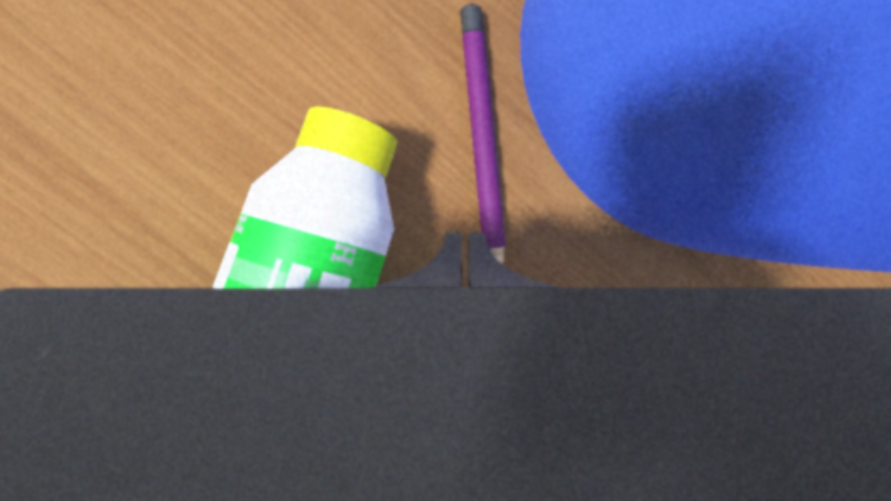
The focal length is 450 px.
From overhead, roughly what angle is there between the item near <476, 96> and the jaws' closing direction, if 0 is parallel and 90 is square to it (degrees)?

84

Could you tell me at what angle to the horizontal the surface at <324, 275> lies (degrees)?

21

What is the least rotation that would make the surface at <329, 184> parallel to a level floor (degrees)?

28

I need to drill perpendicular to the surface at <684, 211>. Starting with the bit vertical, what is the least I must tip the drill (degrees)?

86

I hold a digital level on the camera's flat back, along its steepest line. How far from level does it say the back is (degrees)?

9

